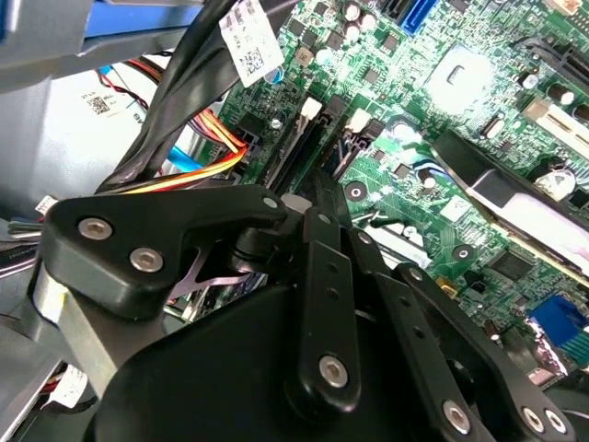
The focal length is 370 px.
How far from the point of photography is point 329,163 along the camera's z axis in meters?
0.176

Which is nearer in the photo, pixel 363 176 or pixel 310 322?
pixel 310 322

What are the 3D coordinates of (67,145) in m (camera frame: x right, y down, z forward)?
(-0.130, -0.042, 0.208)

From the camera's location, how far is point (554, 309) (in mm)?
217

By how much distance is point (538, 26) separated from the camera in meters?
0.151

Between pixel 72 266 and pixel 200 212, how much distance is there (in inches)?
1.35

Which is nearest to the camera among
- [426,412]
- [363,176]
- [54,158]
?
[426,412]

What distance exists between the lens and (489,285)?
0.726 feet

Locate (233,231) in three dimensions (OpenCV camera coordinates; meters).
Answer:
(-0.018, 0.004, 0.107)

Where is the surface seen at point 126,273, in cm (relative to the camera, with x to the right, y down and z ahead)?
(-3.2, 1.0, 6.9)

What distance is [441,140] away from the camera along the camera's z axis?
148 millimetres

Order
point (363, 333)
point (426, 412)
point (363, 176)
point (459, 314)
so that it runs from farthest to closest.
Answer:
point (363, 176)
point (459, 314)
point (363, 333)
point (426, 412)

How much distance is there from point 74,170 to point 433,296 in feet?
0.687

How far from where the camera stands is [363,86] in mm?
167

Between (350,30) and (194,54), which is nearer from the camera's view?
(194,54)

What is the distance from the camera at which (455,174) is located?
5.01 inches

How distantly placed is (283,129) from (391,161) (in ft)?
0.186

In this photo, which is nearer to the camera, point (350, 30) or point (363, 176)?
point (350, 30)

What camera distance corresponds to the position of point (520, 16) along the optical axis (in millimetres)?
150

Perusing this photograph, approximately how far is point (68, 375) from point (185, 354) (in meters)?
0.147

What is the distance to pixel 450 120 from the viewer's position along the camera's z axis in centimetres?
17.3

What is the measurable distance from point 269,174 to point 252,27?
0.283 ft

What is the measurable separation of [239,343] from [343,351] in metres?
0.020
